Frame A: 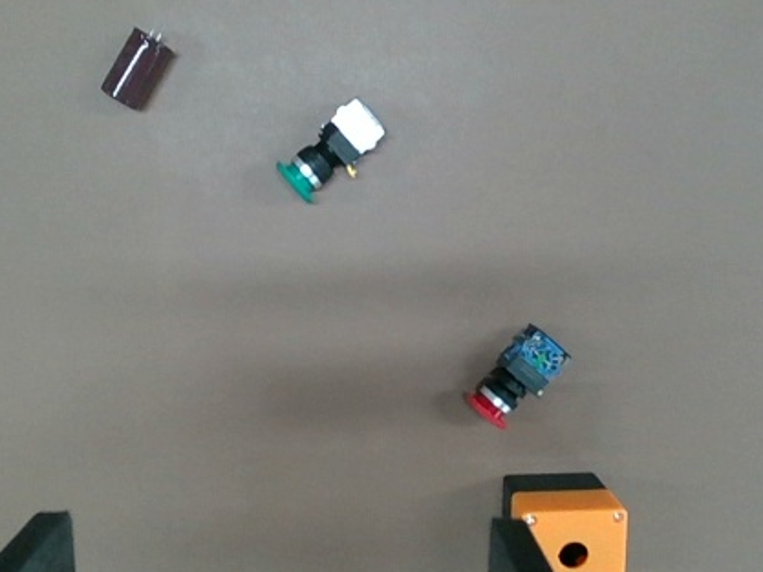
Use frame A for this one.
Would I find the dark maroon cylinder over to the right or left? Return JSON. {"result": "left"}
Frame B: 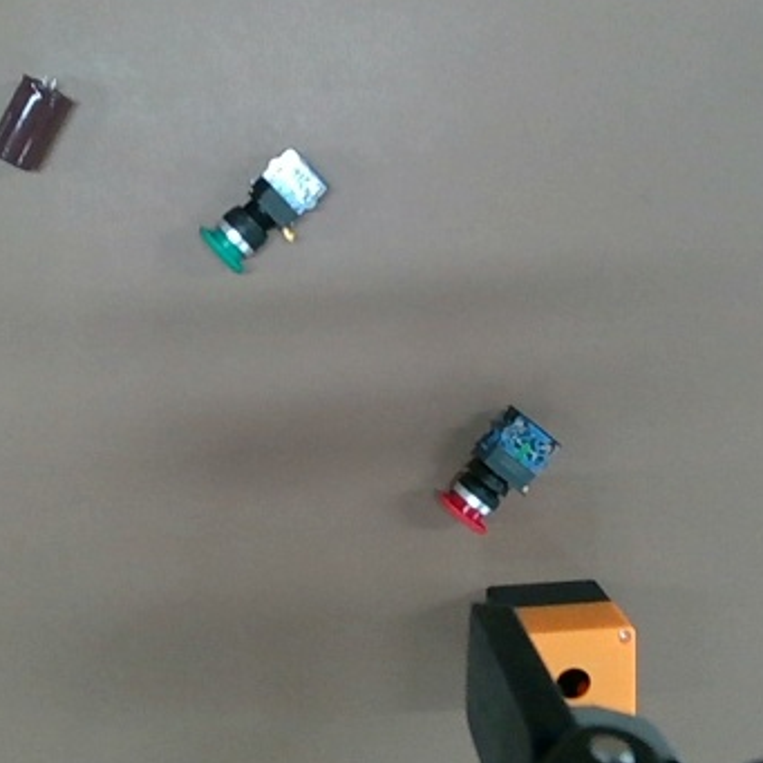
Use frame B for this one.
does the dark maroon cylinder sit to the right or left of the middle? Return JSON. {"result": "left"}
